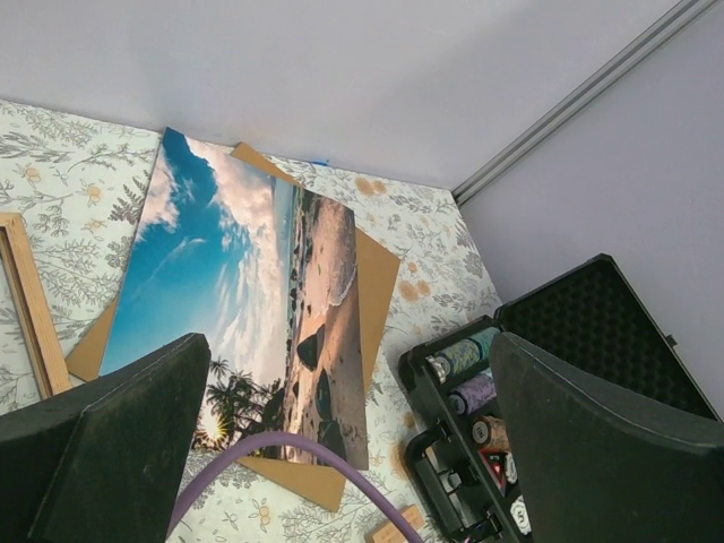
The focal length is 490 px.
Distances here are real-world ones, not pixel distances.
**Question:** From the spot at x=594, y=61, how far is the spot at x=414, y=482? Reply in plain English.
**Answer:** It's about 71.5 cm.

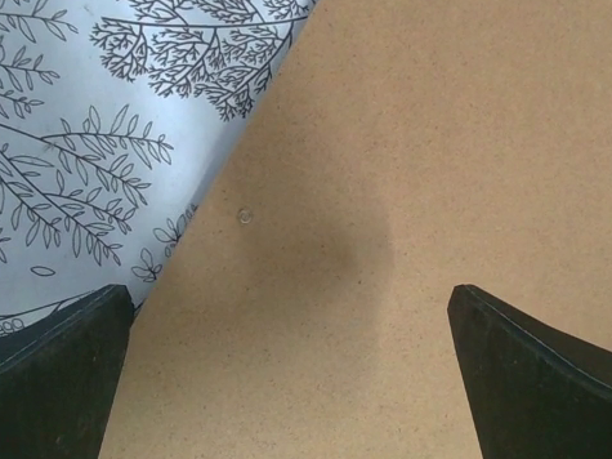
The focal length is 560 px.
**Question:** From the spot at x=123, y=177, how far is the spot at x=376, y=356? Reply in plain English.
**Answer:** It's about 9.6 cm.

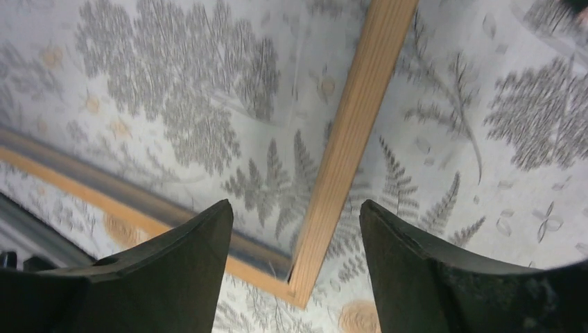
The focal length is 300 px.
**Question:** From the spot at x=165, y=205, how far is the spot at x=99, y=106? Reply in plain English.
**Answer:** It's about 8.8 cm.

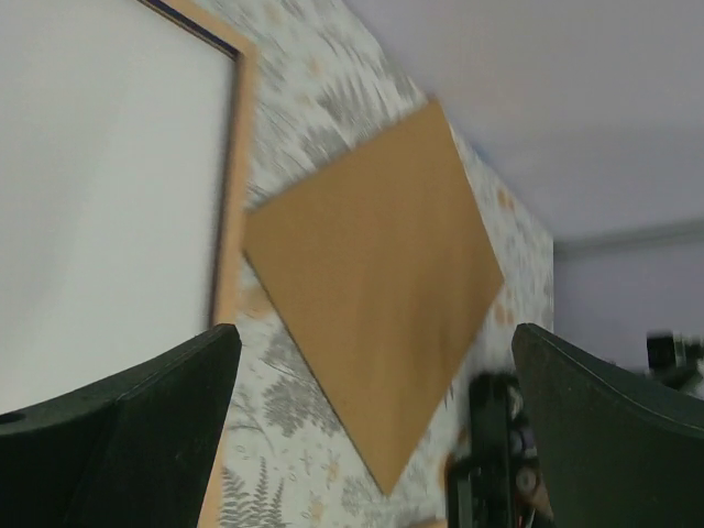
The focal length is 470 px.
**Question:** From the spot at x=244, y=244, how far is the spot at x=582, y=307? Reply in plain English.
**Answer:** It's about 79.5 cm.

